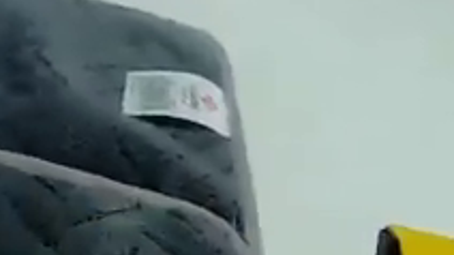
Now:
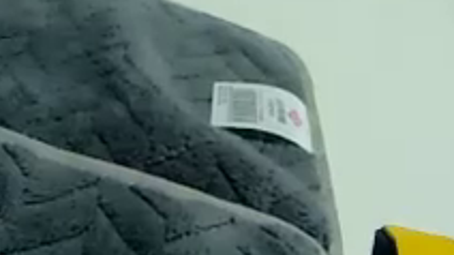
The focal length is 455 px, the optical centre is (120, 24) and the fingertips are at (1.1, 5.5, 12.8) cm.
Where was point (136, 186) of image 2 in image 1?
[39, 175]
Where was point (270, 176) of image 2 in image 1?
[179, 161]
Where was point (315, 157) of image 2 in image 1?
[231, 140]
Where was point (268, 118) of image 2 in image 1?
[180, 104]
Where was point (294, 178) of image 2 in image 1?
[204, 162]
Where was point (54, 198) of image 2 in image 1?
out of view
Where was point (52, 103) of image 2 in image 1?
out of view
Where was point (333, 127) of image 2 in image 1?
[260, 112]
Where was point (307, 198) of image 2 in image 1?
[217, 180]
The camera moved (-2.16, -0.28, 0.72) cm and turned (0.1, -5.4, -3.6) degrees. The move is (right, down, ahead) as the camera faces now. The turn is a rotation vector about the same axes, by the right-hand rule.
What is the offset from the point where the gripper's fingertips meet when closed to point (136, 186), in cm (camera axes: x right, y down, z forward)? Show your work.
In image 1: (39, 175)
Lens distortion: small
Corrected for the turn = (39, 175) rotated by (-0.1, 5.4, 3.6) degrees = (73, 170)
Shift in x = 73 − 136 = -63 px
Pixels from centre = 73 − 120 = -47 px
Depth = (focal length × move right − pixels from centre × move ahead) / shift = (455 × (-2.16) − (-47) × 0.72) / (-63) = (-982.8 − (-33.84)) / (-63) = -948.96 / (-63) = 15.1 cm
Right of the camera ≈ 0.6 cm
Down from the camera ≈ 5.7 cm
From the fingertips = (right, down, depth) − fingertips = (0.6, 5.7, 15.1) − (1.1, 5.5, 12.8) = (-0.5, 0.2, 2.3) cm
Between the fingers? no
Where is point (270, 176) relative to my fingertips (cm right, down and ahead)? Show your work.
In image 1: (179, 161)
Lens distortion: too large to triangulate
Depth ≈ 15.8 cm
Right of the camera ≈ 5.7 cm
Down from the camera ≈ 5.8 cm
From the fingertips = (right, down, depth) − fingertips = (5.7, 5.8, 15.8) − (1.1, 5.5, 12.8) = (4.6, 0.3, 3.0) cm
Between the fingers? no
